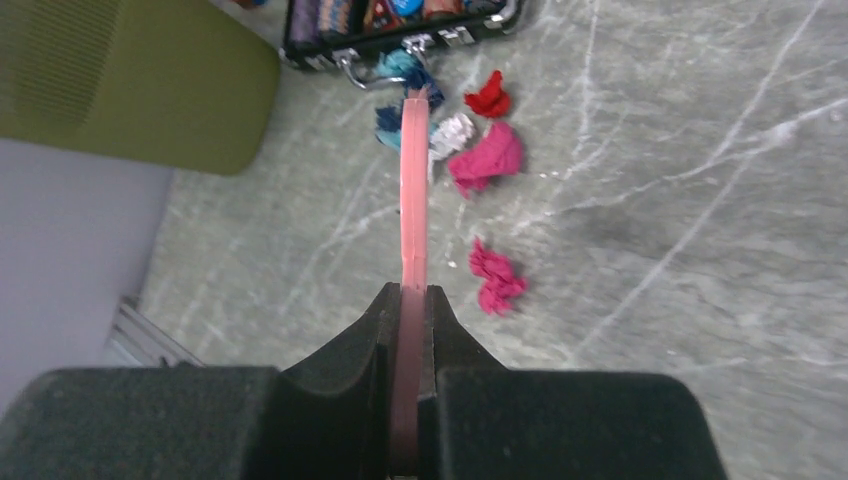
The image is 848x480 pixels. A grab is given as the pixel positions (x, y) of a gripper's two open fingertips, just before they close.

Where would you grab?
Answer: [[489, 326], [496, 235]]

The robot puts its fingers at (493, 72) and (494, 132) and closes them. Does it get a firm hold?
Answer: No

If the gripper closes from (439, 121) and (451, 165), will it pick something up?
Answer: No

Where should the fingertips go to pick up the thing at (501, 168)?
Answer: [[480, 128], [503, 197]]

